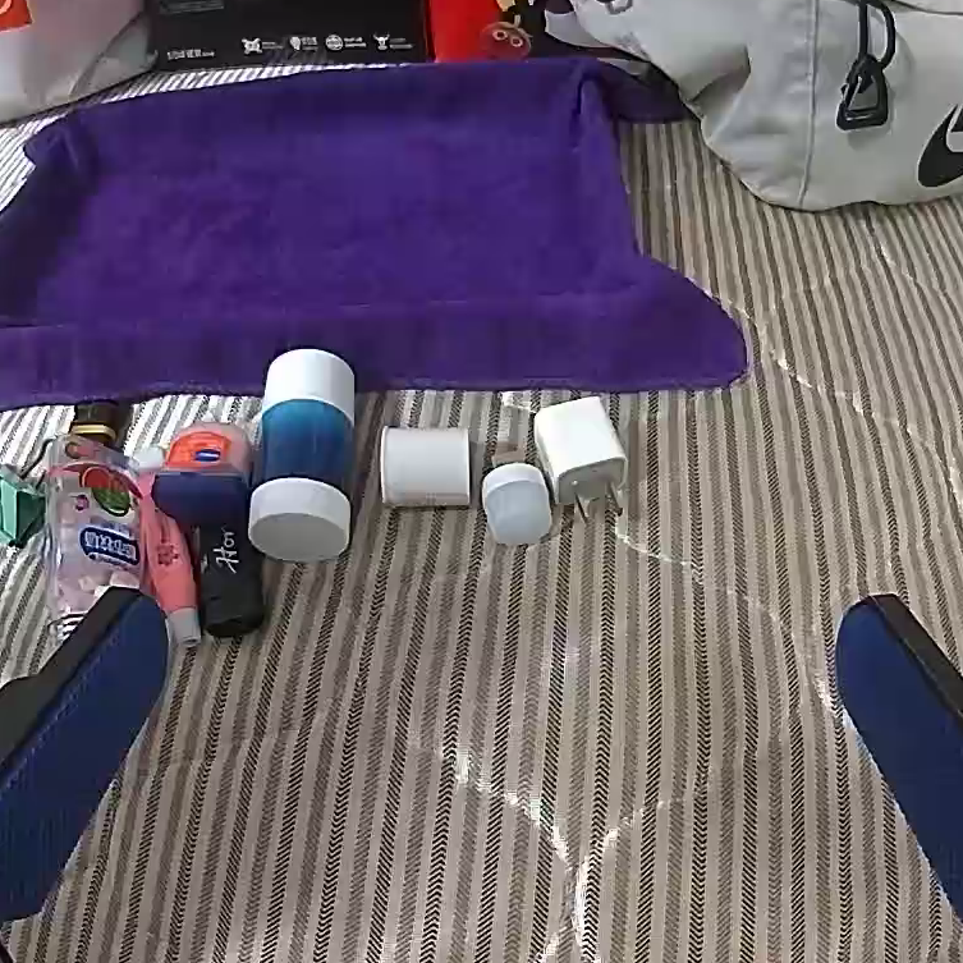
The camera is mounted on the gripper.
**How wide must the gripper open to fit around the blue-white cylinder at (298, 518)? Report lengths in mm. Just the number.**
35

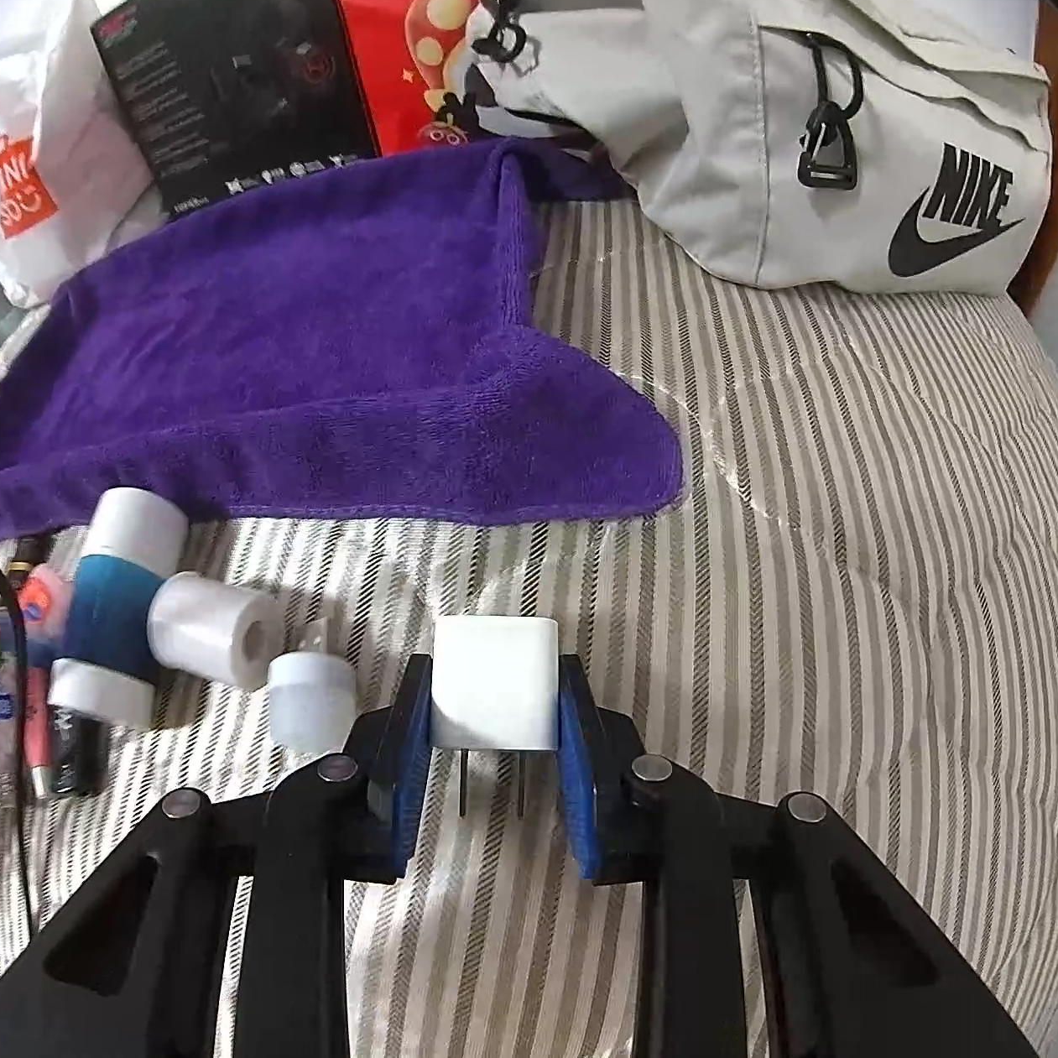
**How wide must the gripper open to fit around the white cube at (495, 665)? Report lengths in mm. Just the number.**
26

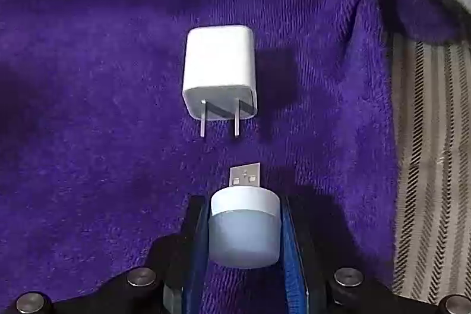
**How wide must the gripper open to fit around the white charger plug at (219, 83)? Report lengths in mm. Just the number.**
27

